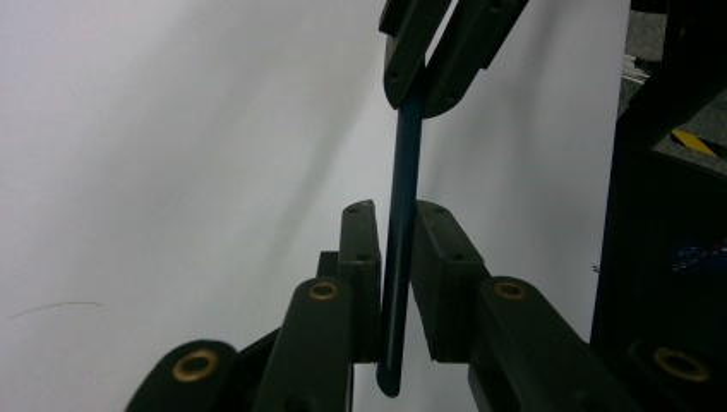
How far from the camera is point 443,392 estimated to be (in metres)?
0.14

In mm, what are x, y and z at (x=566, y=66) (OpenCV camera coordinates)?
(118, -80, 212)

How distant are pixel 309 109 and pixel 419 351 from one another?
12.1cm

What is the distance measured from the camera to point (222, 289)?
0.15m

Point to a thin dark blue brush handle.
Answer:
(400,213)

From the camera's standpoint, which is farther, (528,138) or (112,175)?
(528,138)

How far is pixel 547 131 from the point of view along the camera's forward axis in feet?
0.63

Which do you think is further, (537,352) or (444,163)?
(444,163)

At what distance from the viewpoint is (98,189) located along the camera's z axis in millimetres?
155

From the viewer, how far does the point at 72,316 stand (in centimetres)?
13.6

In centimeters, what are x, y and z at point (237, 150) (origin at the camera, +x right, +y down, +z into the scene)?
(-5.7, -2.5, 16.9)

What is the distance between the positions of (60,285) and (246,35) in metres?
0.14

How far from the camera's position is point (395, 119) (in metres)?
0.18

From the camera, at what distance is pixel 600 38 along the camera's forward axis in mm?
224

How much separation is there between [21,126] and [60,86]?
0.97 inches

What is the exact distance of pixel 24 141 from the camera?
0.526 ft

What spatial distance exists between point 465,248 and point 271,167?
0.374 feet

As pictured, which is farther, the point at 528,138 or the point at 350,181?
the point at 528,138
